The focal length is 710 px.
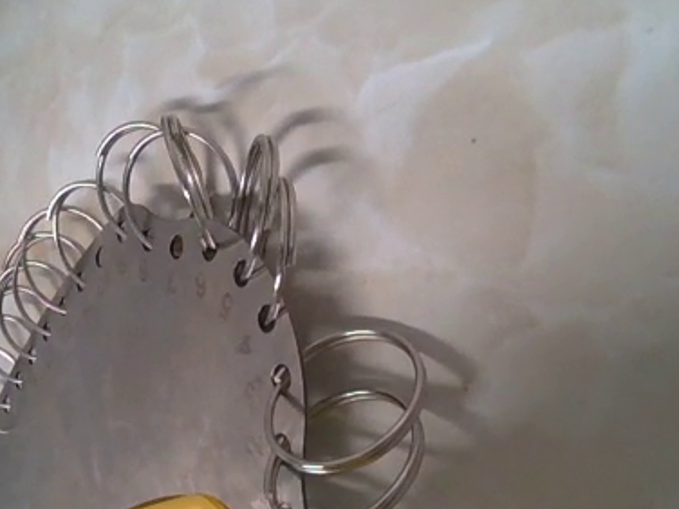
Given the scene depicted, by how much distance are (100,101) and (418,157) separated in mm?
89

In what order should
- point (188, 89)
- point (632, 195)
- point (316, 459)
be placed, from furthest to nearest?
point (188, 89) → point (316, 459) → point (632, 195)

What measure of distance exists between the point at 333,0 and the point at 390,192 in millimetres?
32

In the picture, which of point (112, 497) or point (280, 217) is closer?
point (280, 217)

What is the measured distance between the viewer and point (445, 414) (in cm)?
9.1

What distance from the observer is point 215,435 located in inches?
4.51

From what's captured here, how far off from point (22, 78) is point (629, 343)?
0.166 meters

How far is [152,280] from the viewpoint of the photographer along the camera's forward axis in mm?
131

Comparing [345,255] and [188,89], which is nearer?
[345,255]

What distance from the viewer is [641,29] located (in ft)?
0.258

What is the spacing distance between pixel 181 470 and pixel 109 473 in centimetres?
2.6

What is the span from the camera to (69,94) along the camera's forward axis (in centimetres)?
16.7

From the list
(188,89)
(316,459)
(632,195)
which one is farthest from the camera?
(188,89)

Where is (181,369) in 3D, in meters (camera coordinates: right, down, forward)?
(-0.028, 0.020, 0.122)

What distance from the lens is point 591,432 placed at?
0.078m

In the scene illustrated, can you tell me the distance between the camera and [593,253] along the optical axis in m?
0.080

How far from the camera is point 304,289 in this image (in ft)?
0.360

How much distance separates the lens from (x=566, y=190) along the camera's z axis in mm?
83

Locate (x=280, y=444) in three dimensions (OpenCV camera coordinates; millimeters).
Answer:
(-9, 28, 102)

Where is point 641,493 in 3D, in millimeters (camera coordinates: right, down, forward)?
(32, 25, 73)

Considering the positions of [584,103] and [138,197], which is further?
[138,197]

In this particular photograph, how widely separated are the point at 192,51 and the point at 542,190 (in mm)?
77
